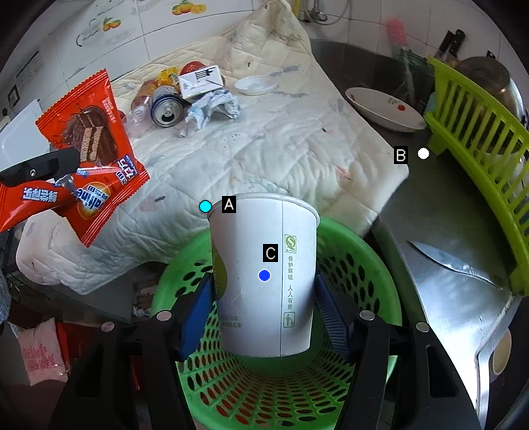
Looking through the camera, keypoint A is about twenty-two centimetres away.
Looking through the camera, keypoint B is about twenty-seven centimetres away.
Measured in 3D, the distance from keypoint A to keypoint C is fifteen centimetres.
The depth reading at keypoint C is nine centimetres.
